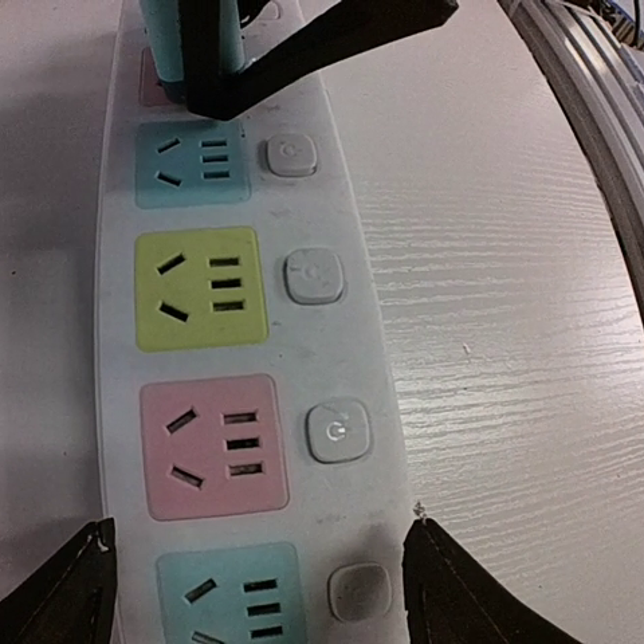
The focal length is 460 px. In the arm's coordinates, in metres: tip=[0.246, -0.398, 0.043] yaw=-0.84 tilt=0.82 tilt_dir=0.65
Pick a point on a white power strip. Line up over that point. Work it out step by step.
White power strip: pixel (255, 493)
Going straight down, the gripper lands at: (259, 547)
Gap right in the image ≈ -0.001 m
Gap up in the image ≈ 0.013 m
Image right, in the arm's axes = (cos(yaw), sin(yaw)) = (cos(-0.84), sin(-0.84)) = (0.667, -0.745)
Image up, in the arm's axes = (-sin(yaw), cos(yaw)) = (0.745, 0.667)
Move = gap right × image right + gap up × image up = -0.001 × (0.667, -0.745) + 0.013 × (0.745, 0.667) = (0.009, 0.009) m
Goal = tip + move = (0.246, -0.398) + (0.009, 0.009) = (0.255, -0.389) m
Length of the move = √(0.009² + 0.009²) = 0.013 m
Lined up already (within 0.02 m)? 0.013 < 0.02, so yes
